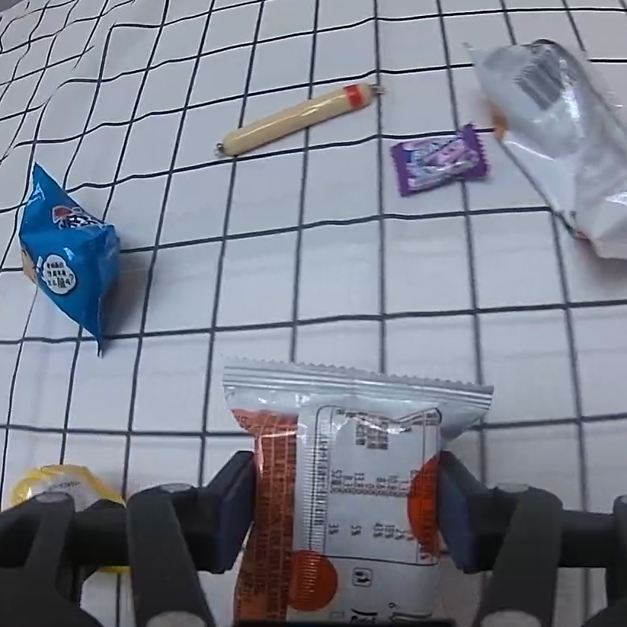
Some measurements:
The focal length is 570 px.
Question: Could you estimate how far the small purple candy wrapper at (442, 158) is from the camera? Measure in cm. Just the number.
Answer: 25

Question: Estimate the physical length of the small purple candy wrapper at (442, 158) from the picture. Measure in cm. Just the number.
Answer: 4

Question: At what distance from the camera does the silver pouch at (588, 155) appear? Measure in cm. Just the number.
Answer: 23

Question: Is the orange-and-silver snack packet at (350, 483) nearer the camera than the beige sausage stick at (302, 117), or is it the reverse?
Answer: orange-and-silver snack packet

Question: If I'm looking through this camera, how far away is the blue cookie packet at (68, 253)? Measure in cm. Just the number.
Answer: 23

